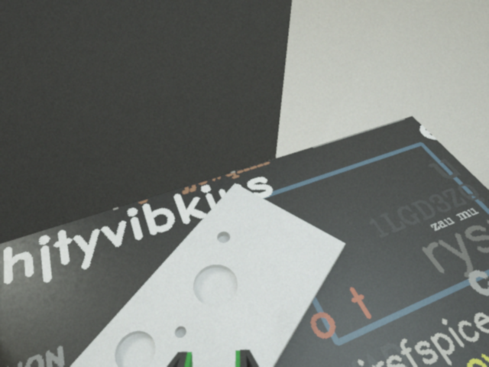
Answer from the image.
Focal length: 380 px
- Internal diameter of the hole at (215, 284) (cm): 2.9
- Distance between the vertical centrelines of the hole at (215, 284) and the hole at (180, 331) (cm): 3.6
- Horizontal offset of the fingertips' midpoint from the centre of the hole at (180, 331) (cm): 4.8
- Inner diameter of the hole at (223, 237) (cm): 1.0
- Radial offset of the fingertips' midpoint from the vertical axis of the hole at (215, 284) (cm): 7.0
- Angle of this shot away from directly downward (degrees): 39
